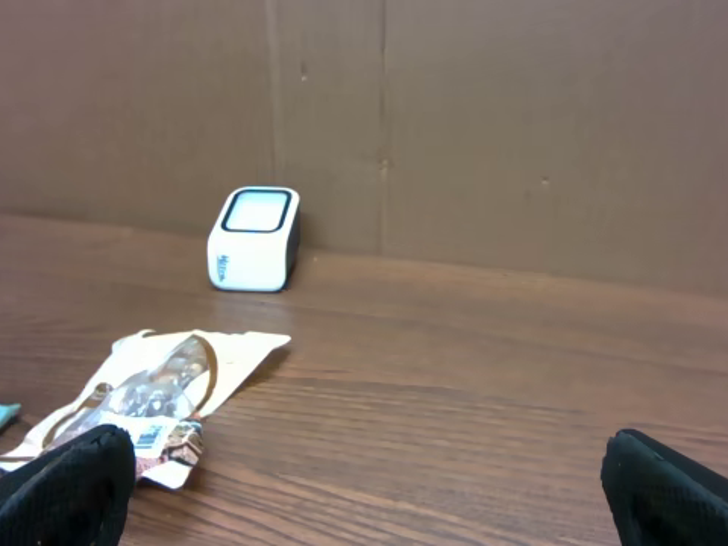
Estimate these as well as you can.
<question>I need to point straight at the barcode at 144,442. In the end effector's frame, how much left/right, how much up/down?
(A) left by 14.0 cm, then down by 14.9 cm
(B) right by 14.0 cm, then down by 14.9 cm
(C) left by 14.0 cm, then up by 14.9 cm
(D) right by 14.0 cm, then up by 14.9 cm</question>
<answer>A</answer>
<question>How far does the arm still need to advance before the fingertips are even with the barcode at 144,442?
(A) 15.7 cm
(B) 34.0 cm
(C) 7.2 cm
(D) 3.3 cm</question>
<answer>A</answer>
